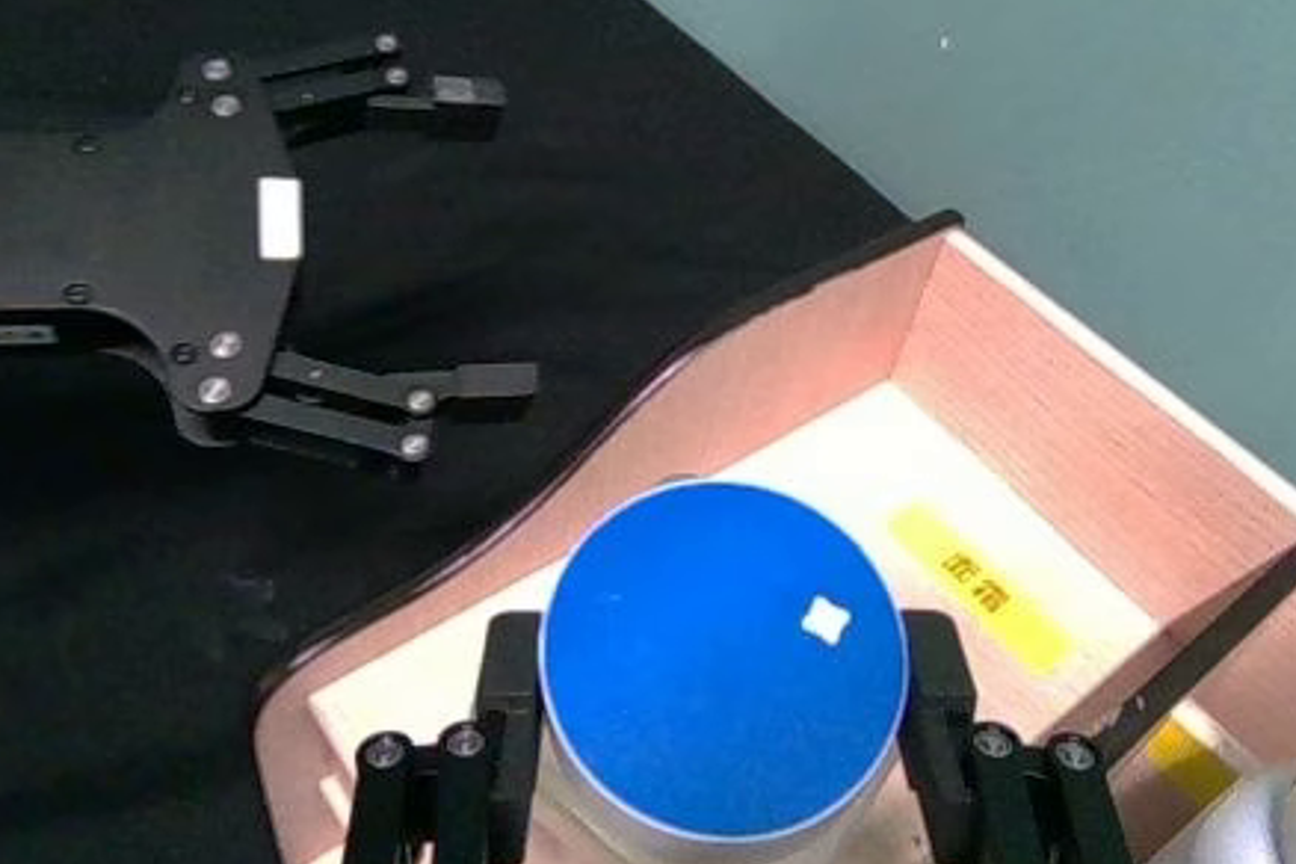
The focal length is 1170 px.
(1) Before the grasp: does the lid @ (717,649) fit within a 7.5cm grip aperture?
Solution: yes
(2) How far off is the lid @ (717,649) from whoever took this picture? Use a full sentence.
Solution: The estimated depth of the lid @ (717,649) from the camera is 14.7cm.
